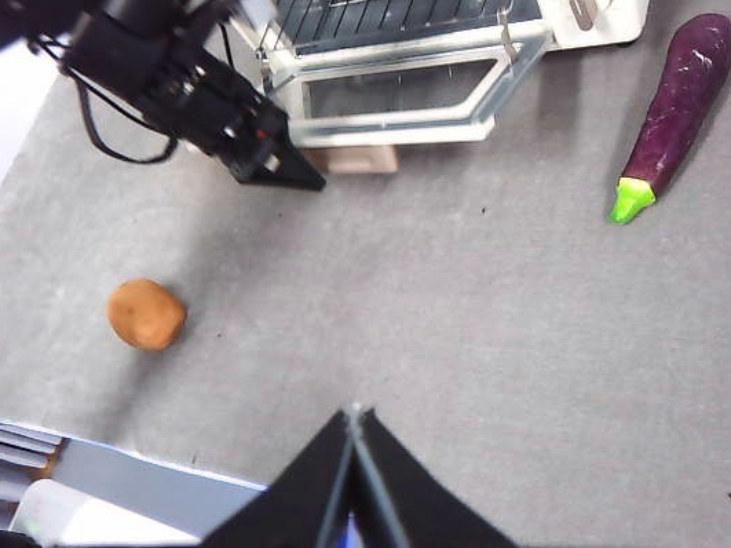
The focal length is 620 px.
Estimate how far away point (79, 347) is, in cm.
68.6
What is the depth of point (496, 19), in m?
0.521
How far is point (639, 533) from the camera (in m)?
0.373
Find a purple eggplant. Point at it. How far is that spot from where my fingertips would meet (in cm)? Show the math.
Where the fingertips would meet: at (358, 423), depth ≈ 13.4 cm
Purple eggplant: at (704, 43), depth ≈ 43.4 cm
Forward = object depth - fingertip depth = 43.4 - 13.4 = 30.0 cm
Right of the fingertips ≈ 24.0 cm
Down from the fingertips ≈ -20.8 cm
Total distance = √(forward² + right² + down²) = √(30.0² + 24.0² + (-20.8)²) = 43.7 cm
